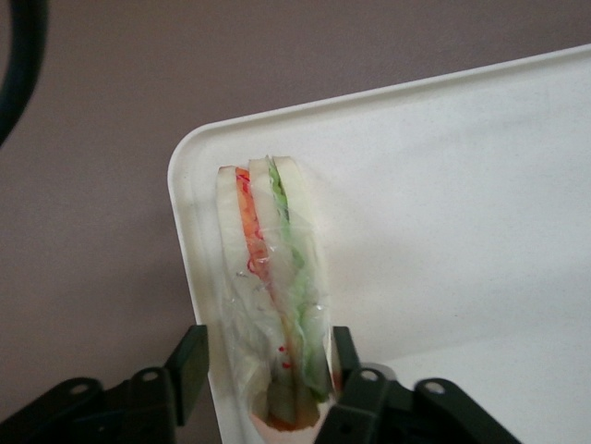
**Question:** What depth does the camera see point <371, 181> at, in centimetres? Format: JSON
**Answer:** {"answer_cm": 22.1}

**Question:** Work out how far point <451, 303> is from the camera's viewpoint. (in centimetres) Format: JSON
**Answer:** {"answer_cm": 22.2}

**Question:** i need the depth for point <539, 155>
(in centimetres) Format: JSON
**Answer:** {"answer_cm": 21.0}

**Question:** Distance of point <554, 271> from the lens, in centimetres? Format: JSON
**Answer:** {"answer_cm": 21.5}

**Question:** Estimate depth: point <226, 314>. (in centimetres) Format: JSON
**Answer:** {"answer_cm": 23.5}

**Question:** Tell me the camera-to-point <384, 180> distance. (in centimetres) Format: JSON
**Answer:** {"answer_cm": 22.0}

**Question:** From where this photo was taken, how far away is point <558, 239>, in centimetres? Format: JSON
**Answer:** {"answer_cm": 21.3}

